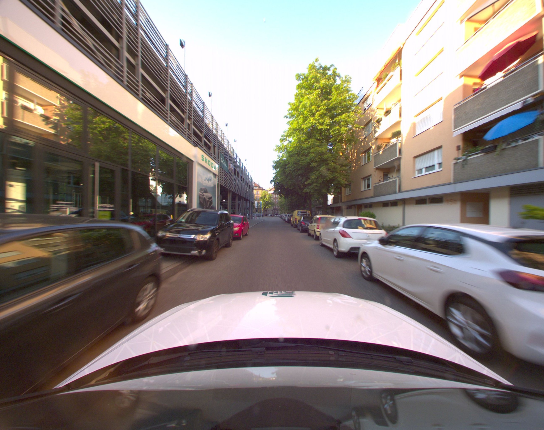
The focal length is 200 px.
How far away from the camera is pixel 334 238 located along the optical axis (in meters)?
7.49

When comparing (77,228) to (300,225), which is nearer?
(77,228)

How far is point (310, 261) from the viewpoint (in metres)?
6.45

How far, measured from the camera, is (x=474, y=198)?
10.5 m

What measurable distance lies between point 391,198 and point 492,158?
691 cm

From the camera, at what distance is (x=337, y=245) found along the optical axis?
704 centimetres

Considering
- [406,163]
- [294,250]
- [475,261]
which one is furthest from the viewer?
[406,163]

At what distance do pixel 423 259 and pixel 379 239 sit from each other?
1.22 meters

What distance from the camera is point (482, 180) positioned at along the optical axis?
8.64 metres

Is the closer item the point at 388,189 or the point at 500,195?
the point at 500,195

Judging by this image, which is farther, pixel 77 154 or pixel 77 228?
pixel 77 154

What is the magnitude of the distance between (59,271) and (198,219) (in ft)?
22.3

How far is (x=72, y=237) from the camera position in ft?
6.64

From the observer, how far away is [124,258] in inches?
99.6

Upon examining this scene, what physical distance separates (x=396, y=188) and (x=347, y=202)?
943 centimetres

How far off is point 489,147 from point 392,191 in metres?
7.35

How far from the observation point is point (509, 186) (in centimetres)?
835

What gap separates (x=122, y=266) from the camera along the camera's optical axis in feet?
8.15

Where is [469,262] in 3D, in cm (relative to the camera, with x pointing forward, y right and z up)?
(239, 227, -57)

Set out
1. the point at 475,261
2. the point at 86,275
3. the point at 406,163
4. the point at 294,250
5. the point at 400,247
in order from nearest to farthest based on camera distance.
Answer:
the point at 86,275
the point at 475,261
the point at 400,247
the point at 294,250
the point at 406,163

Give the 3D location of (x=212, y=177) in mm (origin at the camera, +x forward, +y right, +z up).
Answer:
(17436, -5381, 3101)

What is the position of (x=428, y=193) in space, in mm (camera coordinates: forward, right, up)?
(11671, 8762, 1136)

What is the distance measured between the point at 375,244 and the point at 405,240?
0.85m
